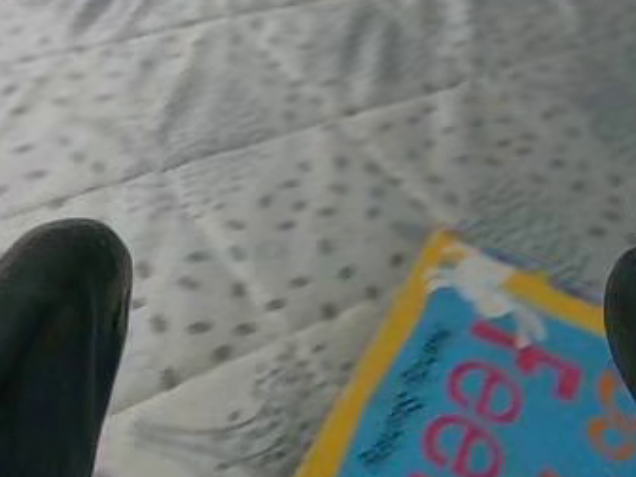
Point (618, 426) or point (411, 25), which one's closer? Point (618, 426) is nearer.
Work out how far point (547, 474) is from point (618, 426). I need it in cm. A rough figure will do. 4cm or so.
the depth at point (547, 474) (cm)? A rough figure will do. Approximately 26cm.
